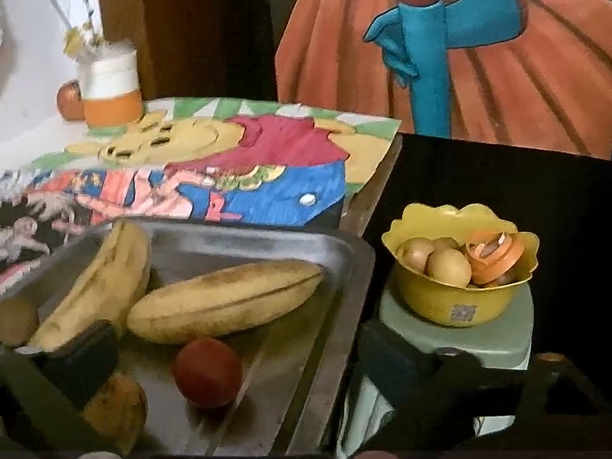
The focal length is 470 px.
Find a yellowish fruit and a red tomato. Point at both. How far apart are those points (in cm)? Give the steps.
Yellowish fruit: pixel (117, 405), depth ≈ 15.0 cm
Red tomato: pixel (207, 371), depth ≈ 18.3 cm
Difference across the image ≈ 2.9 cm
Depth difference = 18.3 - 15.0 = 3.3 cm
Distance = √(difference across the image² + depth difference²) = √(2.9² + 3.3²) = 4.4 cm
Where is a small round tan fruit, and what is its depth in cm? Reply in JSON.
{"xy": [14, 321], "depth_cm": 23.4}
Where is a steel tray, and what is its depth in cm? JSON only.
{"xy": [335, 285], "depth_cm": 25.1}
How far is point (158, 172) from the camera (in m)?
0.393
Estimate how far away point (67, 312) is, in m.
0.214
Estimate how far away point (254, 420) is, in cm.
18.0
